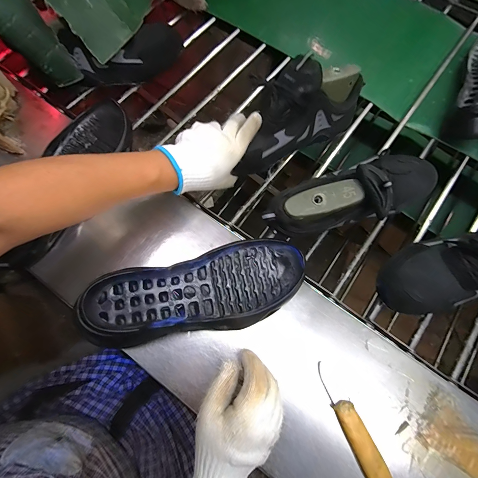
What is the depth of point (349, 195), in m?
0.38
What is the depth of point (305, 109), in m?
0.43
